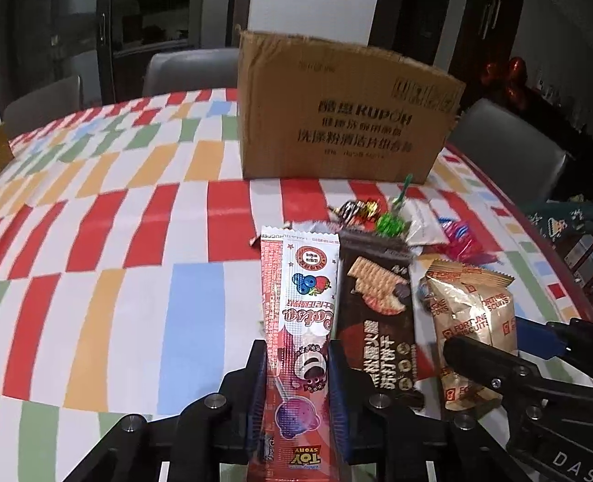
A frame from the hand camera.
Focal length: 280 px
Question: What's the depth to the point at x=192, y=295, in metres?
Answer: That's 0.180 m.

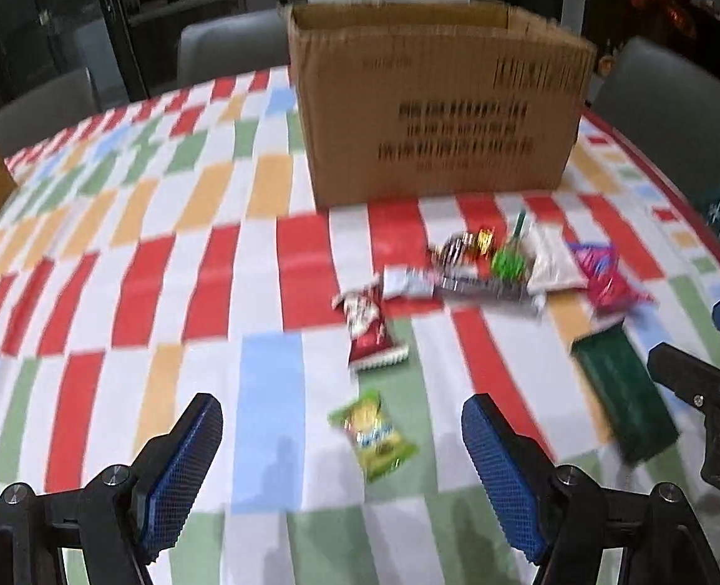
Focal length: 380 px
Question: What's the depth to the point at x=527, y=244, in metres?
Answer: That's 0.254 m.

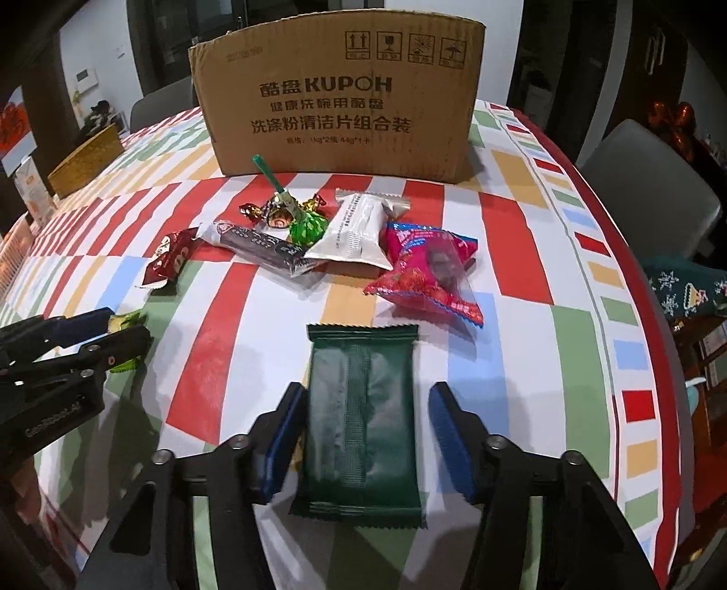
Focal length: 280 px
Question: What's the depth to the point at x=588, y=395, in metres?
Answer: That's 0.119 m.

